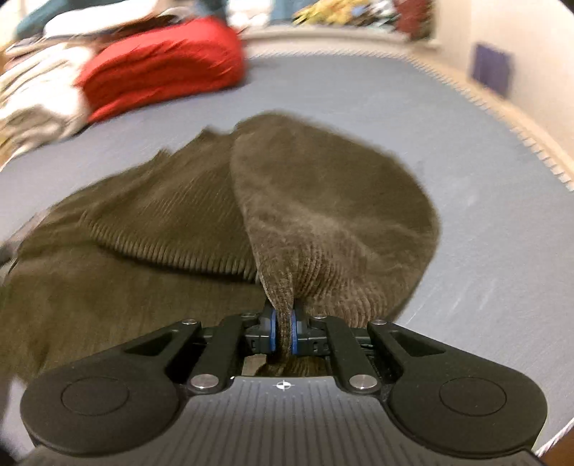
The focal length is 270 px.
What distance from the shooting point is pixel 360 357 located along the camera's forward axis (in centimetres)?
6.8

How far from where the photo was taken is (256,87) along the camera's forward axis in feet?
2.21

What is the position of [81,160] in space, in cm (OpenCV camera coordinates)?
(-50.8, -20.0, 50.5)

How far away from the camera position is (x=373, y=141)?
431 millimetres

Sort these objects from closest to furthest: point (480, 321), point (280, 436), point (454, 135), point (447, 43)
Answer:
point (280, 436) < point (480, 321) < point (454, 135) < point (447, 43)

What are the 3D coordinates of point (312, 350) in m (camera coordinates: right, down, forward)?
(0.009, 0.039, 0.090)

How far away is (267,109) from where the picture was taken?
55.0cm

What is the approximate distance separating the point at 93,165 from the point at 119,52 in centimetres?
39.0

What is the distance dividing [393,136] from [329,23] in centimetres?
105.6

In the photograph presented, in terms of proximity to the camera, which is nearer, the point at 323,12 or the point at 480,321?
the point at 480,321

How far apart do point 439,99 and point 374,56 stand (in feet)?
1.89

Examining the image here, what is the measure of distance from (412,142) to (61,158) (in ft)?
2.89

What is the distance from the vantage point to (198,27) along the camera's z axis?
1.910ft

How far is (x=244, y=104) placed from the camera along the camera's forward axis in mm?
583

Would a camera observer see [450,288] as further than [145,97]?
No

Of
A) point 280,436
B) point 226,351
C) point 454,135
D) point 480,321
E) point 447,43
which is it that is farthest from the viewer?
point 447,43

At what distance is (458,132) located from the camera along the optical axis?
470 mm

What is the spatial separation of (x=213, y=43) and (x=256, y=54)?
541 millimetres

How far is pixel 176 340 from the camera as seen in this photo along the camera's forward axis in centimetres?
7.4

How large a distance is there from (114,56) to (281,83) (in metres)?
0.52

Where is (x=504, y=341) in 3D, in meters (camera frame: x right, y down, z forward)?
(0.223, 0.103, 0.191)

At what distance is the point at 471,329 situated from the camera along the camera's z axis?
0.21 metres
